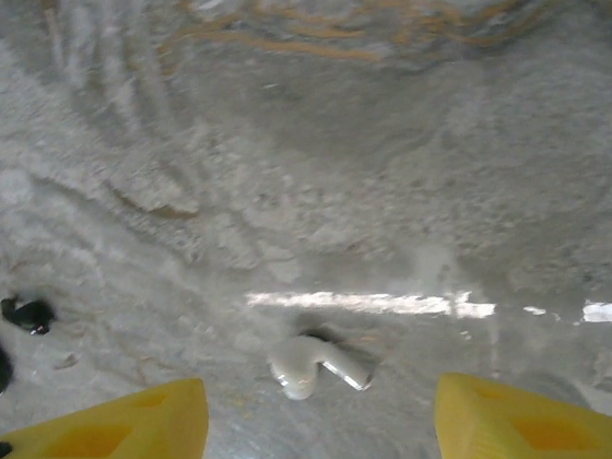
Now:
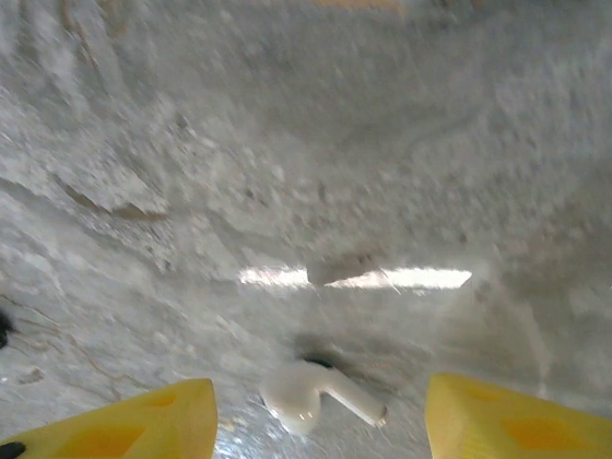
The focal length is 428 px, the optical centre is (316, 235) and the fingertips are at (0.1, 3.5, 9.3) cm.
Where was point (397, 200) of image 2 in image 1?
[376, 200]
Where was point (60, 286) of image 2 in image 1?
[101, 277]
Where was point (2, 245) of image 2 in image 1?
[54, 241]
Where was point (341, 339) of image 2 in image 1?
[335, 317]
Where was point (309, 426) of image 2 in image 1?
[307, 397]
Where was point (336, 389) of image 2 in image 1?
[330, 361]
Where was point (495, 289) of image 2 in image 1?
[452, 270]
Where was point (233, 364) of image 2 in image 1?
[245, 342]
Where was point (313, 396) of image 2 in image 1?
[311, 369]
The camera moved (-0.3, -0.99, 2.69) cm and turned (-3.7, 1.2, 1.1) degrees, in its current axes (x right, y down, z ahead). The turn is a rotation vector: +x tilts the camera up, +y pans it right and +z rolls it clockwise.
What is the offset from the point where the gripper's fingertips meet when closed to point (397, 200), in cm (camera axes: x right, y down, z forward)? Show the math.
In image 1: (376, 200)
Lens distortion: small
Corrected for the turn = (376, 200) rotated by (3.7, -1.2, -1.1) degrees = (366, 171)
Shift in x = 366 − 397 = -31 px
Pixels from centre = 366 − 316 = 50 px
Depth = (focal length × move right − pixels from centre × move ahead) ÷ shift = (428 × (-0.3) − 50 × 2.69) ÷ (-31) = (-128.4 − 134.5) ÷ (-31) = -262.9 ÷ (-31) = 8.5 cm
Right of the camera = (x − centre x) × depth ÷ focal length = (397 − 316) × 8.5 ÷ 428 = 1.6 cm
Down from the camera = (y − centre y) × depth ÷ focal length = (200 − 235) × 8.5 ÷ 428 = -0.7 cm
Offset = (right, down, depth) − fingertips = (1.6, -0.7, 8.5) − (0.1, 3.5, 9.3) = (1.5, -4.2, -0.8) cm
Between the fingers? no
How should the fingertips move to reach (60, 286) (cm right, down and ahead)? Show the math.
In image 1: (101, 277)
Lens distortion: small
Corrected for the turn = (101, 277) rotated by (3.7, -1.2, -1.1) degrees = (91, 254)
Shift in y = 254 − 286 = -32 px
Pixels from centre = 254 − 235 = 19 px
Depth = (focal length × move down − pixels from centre × move ahead) ÷ shift = (428 × (-0.99) − 19 × 2.69) ÷ (-32) = (-423.72 − 51.11) ÷ (-32) = -474.83 ÷ (-32) = 14.8 cm
Right of the camera = (x − centre x) × depth ÷ focal length = (60 − 316) × 14.8 ÷ 428 = -8.9 cm
Down from the camera = (y − centre y) × depth ÷ focal length = (286 − 235) × 14.8 ÷ 428 = 1.8 cm
Offset = (right, down, depth) − fingertips = (-8.9, 1.8, 14.8) − (0.1, 3.5, 9.3) = (-9.0, -1.7, 5.5) cm
Between the fingers? no
